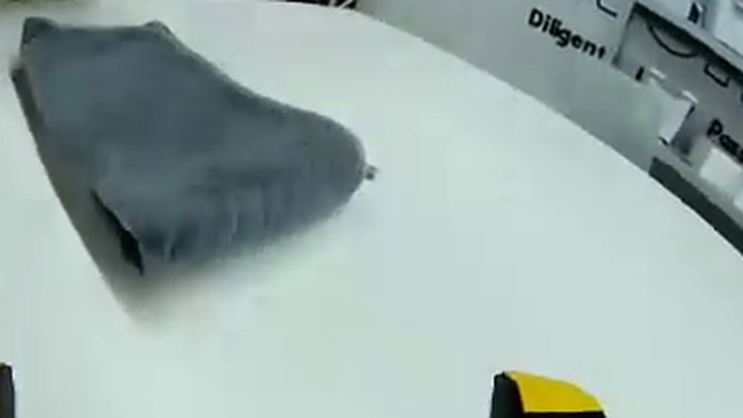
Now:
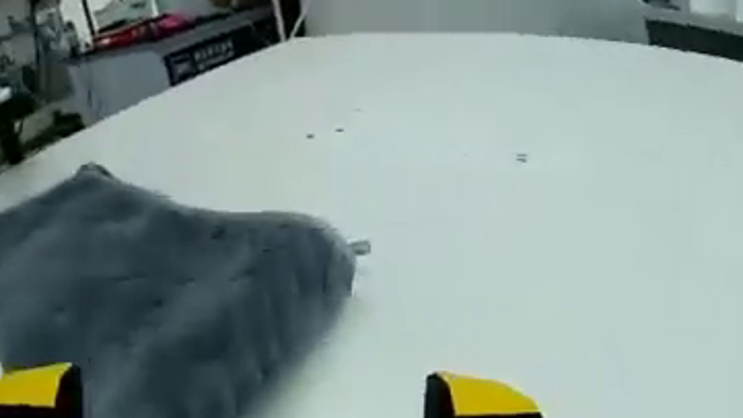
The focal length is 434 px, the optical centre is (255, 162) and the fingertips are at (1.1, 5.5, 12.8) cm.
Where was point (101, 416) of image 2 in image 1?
[151, 193]
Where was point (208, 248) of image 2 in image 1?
[261, 118]
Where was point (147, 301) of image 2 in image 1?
[198, 136]
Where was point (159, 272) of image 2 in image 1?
[211, 121]
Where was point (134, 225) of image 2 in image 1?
[193, 81]
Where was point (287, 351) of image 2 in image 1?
[304, 210]
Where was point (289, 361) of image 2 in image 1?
[302, 217]
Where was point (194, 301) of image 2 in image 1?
[242, 149]
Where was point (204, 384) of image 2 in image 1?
[244, 202]
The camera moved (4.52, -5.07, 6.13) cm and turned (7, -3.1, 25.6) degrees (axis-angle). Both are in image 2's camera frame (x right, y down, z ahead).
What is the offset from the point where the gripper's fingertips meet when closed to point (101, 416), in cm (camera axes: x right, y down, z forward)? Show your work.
Match in image 1: (151, 193)
Lens distortion: too large to triangulate
Depth by eye ~ 16.4 cm
Right of the camera ~ -7.0 cm
Down from the camera ~ 11.6 cm
From the fingertips = (right, down, depth) - fingertips = (-7.0, 11.6, 16.4) - (1.1, 5.5, 12.8) = (-8.1, 6.1, 3.6) cm
Would closing now pinch that exact spot? no
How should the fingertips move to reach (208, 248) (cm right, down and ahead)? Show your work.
Match in image 1: (261, 118)
Lens distortion: small
Corrected for the turn = (261, 118) rotated by (-7, 3.1, -25.6) degrees = (276, 166)
Shift in y = 166 - 248 = -82 px
Pixels from centre = 166 - 162 = 4 px
Depth = (focal length * move down - pixels from centre * move ahead) / shift = (434 * (-5.07) - 4 * 6.13) / (-82) = (-2200.38 - 24.52) / (-82) = -2224.9 / (-82) = 27.1 cm
Right of the camera = (x - centre x) * depth / focal length = (208 - 255) * 27.1 / 434 = -2.9 cm
Down from the camera = (y - centre y) * depth / focal length = (248 - 162) * 27.1 / 434 = 5.4 cm
From the fingertips = (right, down, depth) - fingertips = (-2.9, 5.4, 27.1) - (1.1, 5.5, 12.8) = (-4.0, -0.1, 14.3) cm
Would closing now pinch that exact spot? no
